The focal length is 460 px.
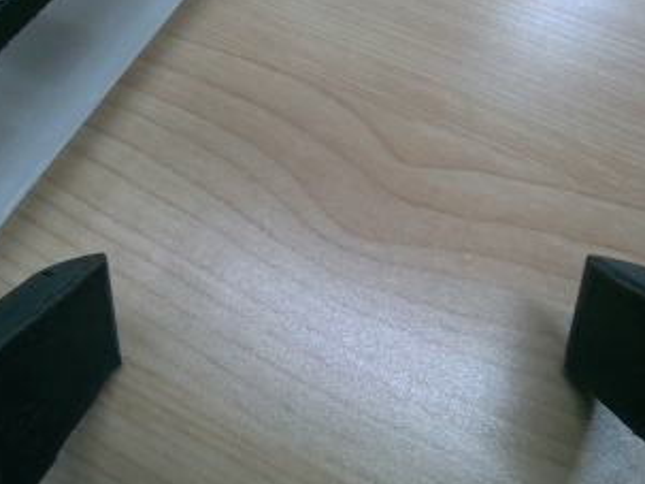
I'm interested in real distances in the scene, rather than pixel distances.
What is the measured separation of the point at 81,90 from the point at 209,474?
12.0 cm

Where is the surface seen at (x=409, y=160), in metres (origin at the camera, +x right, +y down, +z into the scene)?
(0.026, -0.024, 0.141)

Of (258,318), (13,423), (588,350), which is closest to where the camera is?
(13,423)

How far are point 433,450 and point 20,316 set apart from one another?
0.297ft

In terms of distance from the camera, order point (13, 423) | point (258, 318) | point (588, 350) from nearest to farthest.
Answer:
point (13, 423) → point (588, 350) → point (258, 318)

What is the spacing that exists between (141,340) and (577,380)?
0.109 metres

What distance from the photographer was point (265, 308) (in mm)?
121

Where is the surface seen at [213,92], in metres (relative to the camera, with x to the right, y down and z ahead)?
(-0.036, -0.049, 0.150)

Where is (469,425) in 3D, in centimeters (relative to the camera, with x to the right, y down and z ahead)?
(3.5, 4.3, 11.1)

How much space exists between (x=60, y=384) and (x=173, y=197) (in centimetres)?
7.1

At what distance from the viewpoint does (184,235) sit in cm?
12.9

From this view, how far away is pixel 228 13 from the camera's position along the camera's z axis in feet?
0.543

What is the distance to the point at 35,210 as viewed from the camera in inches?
5.16

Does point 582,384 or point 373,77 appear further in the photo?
point 373,77

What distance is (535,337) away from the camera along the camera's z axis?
0.395 feet

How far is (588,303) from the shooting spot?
0.291 feet

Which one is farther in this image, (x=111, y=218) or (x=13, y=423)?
(x=111, y=218)

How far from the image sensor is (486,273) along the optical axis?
127 mm

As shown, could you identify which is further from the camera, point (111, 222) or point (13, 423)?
point (111, 222)

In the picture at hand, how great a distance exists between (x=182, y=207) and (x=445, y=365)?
0.274ft

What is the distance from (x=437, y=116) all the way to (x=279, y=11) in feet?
0.230

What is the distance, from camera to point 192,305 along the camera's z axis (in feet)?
0.397

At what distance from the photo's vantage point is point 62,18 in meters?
0.156
